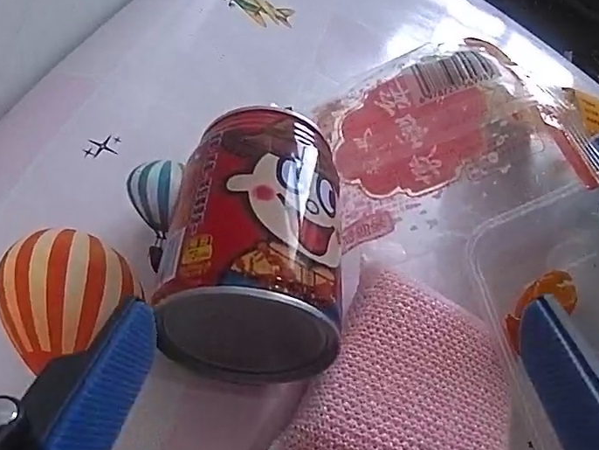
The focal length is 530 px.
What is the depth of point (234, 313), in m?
0.150
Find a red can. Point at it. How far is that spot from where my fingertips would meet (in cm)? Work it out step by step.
Where the fingertips would meet: at (325, 299), depth ≈ 13.1 cm
Red can: at (245, 298), depth ≈ 14.5 cm
Ahead = object depth - fingertip depth = 14.5 - 13.1 = 1.4 cm
Right of the fingertips ≈ -2.3 cm
Down from the fingertips ≈ 0.4 cm
Straight-line distance = √(ahead² + right² + down²) = √(1.4² + (-2.3)² + 0.4²) = 2.7 cm
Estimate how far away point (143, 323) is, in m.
0.106
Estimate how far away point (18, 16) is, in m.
0.235
